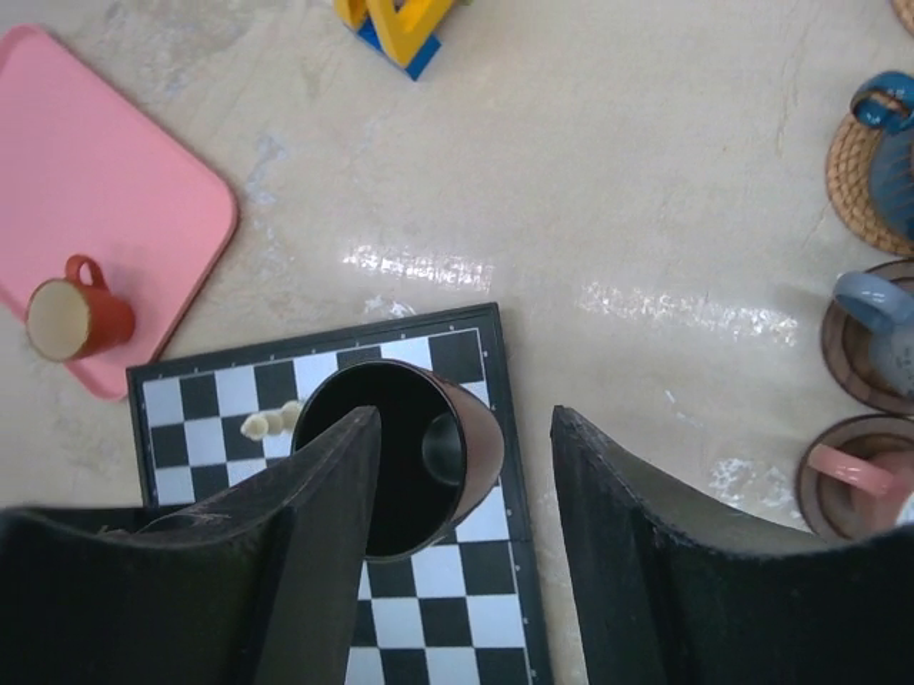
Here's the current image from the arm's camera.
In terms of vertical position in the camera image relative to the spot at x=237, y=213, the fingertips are further down.
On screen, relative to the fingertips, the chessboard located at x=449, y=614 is lower.
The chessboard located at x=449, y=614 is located 287 mm from the end effector's fingertips.
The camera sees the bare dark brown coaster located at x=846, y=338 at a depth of 329 mm.
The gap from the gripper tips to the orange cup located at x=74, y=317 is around 409 mm.
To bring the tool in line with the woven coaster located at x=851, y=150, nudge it right.
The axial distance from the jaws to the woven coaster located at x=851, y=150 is 219 mm.
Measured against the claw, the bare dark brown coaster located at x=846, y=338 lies right.
